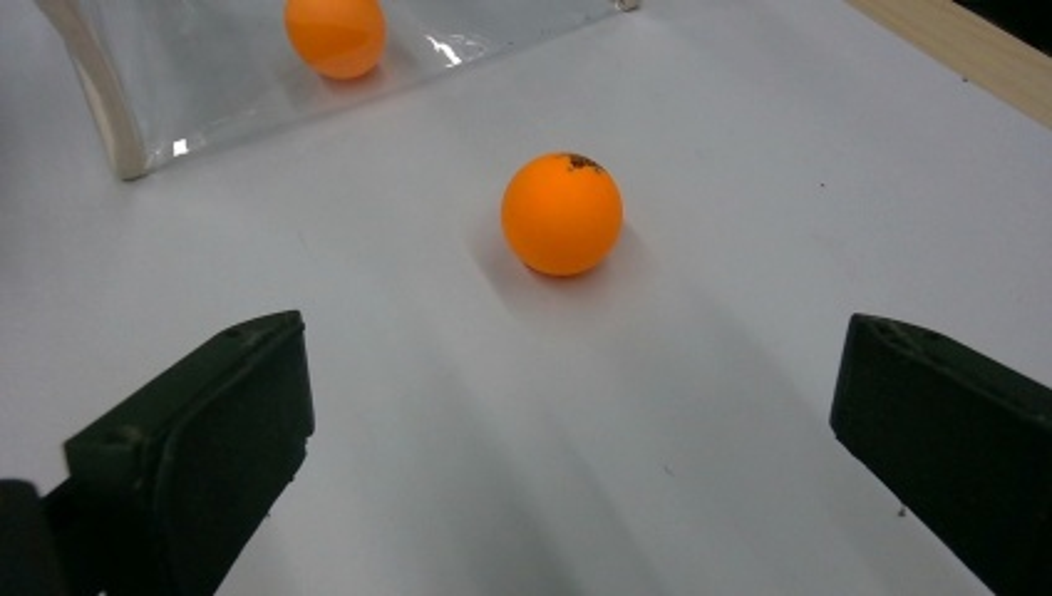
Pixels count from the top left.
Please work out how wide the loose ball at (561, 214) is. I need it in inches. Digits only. 1.5
